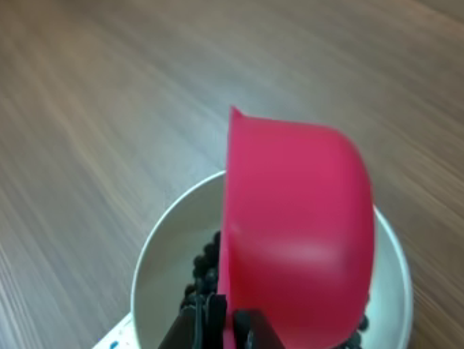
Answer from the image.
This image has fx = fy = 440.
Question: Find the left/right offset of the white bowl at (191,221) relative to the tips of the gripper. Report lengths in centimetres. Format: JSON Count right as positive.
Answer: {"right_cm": -2.5}

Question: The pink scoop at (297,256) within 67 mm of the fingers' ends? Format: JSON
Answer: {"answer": true}

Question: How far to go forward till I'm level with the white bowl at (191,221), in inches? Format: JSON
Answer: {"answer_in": 8.0}

